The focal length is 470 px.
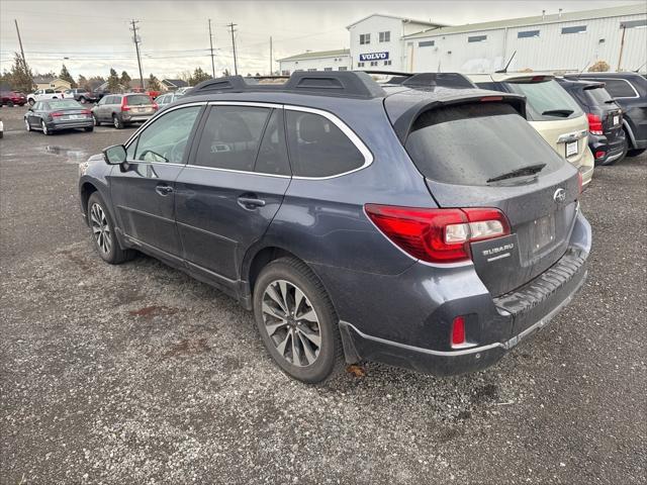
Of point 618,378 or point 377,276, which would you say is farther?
point 618,378

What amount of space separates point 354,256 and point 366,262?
8 centimetres

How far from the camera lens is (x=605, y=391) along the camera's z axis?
286cm

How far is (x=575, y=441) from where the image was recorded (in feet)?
8.09

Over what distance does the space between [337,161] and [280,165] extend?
1.46ft

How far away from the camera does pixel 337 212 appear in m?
2.42

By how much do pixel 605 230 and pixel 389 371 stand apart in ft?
13.7

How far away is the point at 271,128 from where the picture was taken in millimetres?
2982

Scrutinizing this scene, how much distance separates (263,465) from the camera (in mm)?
2344

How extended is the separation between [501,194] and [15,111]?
47.4 metres

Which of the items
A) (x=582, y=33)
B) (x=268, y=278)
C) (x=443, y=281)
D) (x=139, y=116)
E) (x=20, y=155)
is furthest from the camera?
(x=582, y=33)

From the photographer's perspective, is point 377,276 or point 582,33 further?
point 582,33

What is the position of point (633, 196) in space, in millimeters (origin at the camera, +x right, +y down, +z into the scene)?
(4867, -722, 7355)

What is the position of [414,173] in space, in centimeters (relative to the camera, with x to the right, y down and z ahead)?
(44, -34, 227)

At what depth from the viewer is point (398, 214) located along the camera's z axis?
2.21 meters

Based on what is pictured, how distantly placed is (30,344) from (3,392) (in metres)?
0.61

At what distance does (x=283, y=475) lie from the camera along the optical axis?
2283 millimetres

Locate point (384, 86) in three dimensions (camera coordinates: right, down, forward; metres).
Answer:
(0.39, -0.99, 2.96)

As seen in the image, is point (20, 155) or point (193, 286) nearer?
point (193, 286)

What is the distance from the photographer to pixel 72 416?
106 inches

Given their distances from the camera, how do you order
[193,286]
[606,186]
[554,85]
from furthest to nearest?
[606,186] > [554,85] > [193,286]

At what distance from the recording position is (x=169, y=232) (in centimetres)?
378

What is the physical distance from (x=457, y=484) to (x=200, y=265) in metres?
2.28
